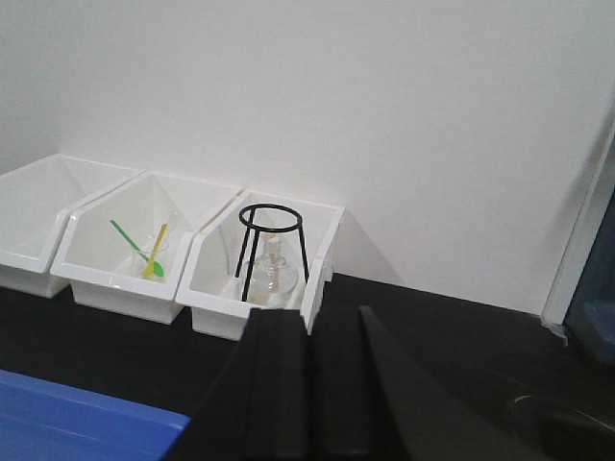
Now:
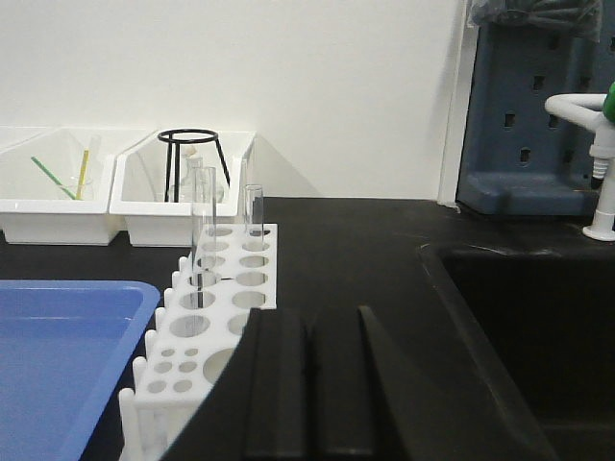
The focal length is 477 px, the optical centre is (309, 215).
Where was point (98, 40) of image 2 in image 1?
[198, 93]
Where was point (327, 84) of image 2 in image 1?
[433, 170]
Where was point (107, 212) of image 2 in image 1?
[173, 300]
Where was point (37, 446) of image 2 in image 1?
out of view
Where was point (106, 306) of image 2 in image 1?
[148, 439]
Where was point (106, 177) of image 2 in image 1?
[179, 259]
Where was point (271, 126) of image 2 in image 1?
[362, 204]
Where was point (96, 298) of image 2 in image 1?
[140, 428]
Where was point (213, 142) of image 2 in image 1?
[296, 231]
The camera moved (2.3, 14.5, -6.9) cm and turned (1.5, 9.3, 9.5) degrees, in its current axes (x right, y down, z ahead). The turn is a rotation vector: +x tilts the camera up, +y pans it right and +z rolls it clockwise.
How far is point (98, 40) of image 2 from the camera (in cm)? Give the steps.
Match in image 1: (198, 93)
Lens distortion: small
Corrected for the turn = (198, 93) rotated by (-1.5, -9.3, -9.5) degrees = (95, 127)
Parallax in y = 127 - 40 = 87 px
Pixels from centre = 127 - 215 = -88 px
Depth = (focal length × move down - pixels from centre × move ahead) / parallax = (477 × 14.5 - (-88) × (-6.9)) / 87 = (6916.5 - 607.2) / 87 = 6309.3 / 87 = 72.5 cm
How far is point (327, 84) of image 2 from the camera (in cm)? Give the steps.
Match in image 1: (433, 170)
Lens distortion: small
Corrected for the turn = (433, 170) rotated by (-1.5, -9.3, -9.5) degrees = (345, 171)
Parallax in y = 171 - 84 = 87 px
Pixels from centre = 171 - 215 = -44 px
Depth = (focal length × move down - pixels from centre × move ahead) / parallax = (477 × 14.5 - (-44) × (-6.9)) / 87 = (6916.5 - 303.6) / 87 = 6612.9 / 87 = 76.0 cm
